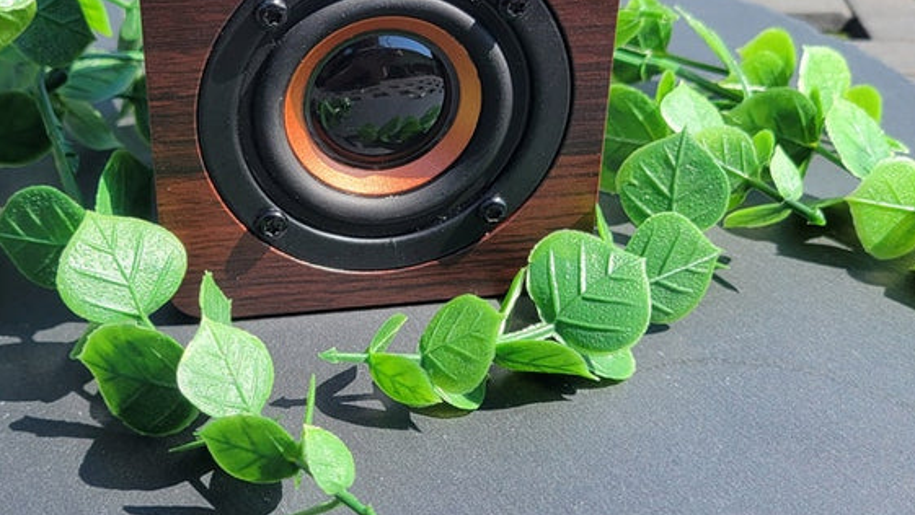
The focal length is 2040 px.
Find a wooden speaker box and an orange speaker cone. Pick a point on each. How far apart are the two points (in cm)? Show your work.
Wooden speaker box: at (369, 39), depth ≈ 27.0 cm
Orange speaker cone: at (398, 171), depth ≈ 28.1 cm
Offset across the image ≈ 1.8 cm
Depth offset = 28.1 - 27.0 = 1.1 cm
Straight-line distance = √(offset across the image² + depth offset²) = √(1.8² + 1.1²) = 2.1 cm
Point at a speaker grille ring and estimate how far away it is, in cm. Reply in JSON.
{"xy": [439, 171], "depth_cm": 28.0}
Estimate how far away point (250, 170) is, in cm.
27.3
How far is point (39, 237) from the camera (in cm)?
26.9
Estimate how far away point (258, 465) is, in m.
0.244
